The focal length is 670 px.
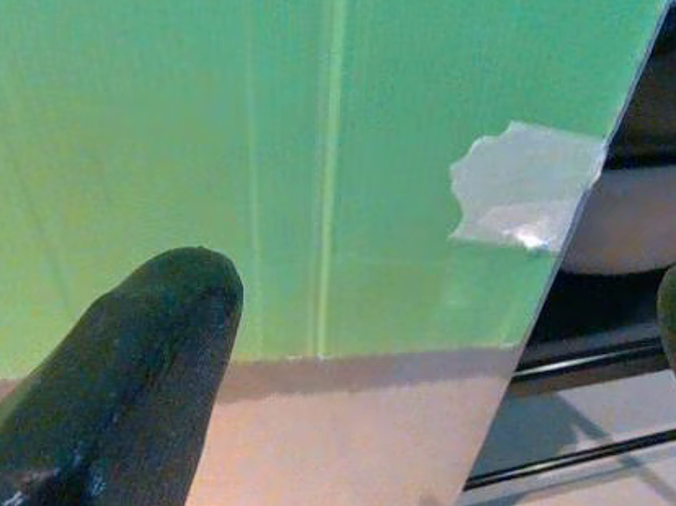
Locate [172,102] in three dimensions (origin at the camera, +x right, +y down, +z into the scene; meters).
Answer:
(-0.039, -0.036, 0.159)

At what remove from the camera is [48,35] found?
0.476ft

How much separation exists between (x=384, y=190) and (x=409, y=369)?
0.395 feet

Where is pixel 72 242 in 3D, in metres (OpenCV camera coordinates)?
(-0.073, -0.003, 0.190)

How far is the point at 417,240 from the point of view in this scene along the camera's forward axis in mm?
204

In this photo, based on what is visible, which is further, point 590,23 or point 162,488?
point 590,23

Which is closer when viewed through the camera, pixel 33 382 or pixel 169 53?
pixel 33 382

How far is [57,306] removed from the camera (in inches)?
8.29

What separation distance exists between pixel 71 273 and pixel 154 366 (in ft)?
0.459

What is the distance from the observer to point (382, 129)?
170 millimetres

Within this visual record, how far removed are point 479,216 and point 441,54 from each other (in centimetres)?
5.9

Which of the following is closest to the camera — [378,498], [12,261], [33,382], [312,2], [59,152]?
[33,382]

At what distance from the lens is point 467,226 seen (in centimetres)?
20.1

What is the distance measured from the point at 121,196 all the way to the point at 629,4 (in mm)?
136

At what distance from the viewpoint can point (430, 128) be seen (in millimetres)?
171

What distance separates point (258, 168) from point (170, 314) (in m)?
0.100

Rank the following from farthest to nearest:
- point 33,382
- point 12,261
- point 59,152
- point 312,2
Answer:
point 12,261 → point 59,152 → point 312,2 → point 33,382

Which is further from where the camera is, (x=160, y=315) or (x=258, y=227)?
(x=258, y=227)

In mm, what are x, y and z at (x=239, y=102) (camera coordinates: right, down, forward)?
(-23, -36, 160)

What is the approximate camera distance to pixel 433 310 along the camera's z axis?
0.767 ft

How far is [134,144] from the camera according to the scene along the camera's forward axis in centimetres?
16.7

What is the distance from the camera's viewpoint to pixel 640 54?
0.161 metres

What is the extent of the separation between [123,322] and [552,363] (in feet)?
1.557
